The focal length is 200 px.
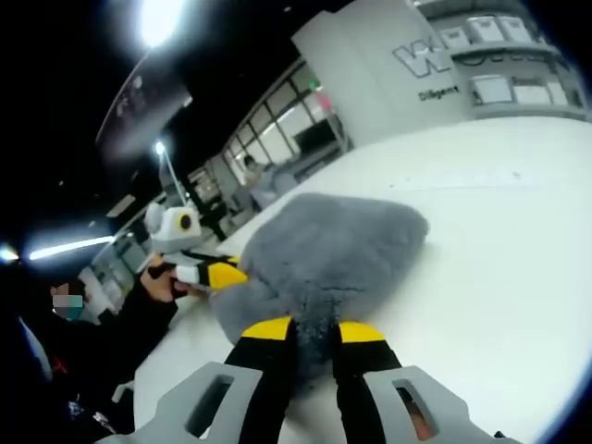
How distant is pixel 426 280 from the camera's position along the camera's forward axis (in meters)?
0.140

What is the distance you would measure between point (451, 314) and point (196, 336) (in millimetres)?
306

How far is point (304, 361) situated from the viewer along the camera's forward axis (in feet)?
0.340

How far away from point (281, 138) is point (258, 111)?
3.250 ft

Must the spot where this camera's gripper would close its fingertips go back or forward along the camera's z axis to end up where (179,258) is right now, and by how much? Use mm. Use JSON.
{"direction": "forward", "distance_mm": 88}

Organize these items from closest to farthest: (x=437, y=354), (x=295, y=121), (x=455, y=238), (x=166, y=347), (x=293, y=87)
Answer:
1. (x=437, y=354)
2. (x=455, y=238)
3. (x=166, y=347)
4. (x=293, y=87)
5. (x=295, y=121)

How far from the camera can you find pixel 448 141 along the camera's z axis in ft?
1.322

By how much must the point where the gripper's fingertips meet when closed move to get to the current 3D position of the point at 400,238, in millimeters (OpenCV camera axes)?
(64, -49, 25)

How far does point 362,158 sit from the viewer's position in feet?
2.242

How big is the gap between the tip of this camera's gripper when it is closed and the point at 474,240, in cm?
15.3

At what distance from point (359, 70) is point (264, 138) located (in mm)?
3315

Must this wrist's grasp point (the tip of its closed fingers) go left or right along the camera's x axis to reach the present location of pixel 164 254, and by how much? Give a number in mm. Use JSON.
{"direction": "left", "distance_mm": 214}

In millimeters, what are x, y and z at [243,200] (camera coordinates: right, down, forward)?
(-1657, -779, 4729)

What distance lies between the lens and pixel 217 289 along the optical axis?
199 millimetres

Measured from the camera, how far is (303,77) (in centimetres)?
288.7

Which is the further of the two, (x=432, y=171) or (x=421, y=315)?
(x=432, y=171)

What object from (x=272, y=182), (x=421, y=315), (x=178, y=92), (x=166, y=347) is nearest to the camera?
(x=421, y=315)

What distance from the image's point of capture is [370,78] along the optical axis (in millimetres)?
1837

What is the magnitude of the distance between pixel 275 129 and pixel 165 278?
4.714 metres

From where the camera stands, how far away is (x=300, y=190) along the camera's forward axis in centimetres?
70.1

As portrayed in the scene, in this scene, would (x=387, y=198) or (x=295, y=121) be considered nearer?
(x=387, y=198)

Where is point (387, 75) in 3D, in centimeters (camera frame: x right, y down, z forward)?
(95.0, -190.8, 169.9)

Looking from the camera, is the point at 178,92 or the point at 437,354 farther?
the point at 178,92

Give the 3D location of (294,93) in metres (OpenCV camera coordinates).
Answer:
(-0.301, -2.785, 3.273)

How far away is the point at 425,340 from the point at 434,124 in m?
2.571

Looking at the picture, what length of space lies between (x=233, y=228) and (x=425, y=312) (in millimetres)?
4118

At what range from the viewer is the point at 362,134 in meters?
2.441
